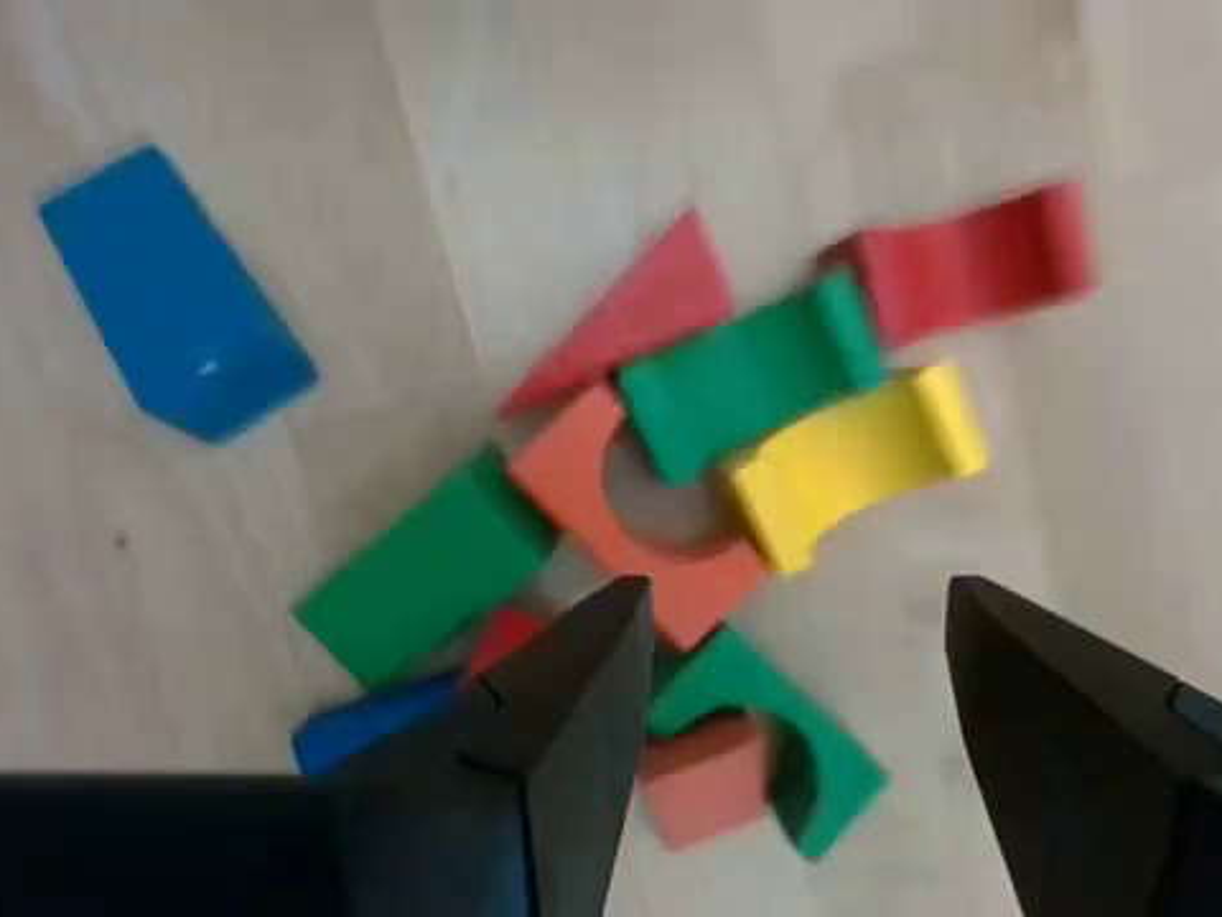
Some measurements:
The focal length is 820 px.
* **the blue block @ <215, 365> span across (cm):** 3.1
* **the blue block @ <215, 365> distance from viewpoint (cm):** 17.7
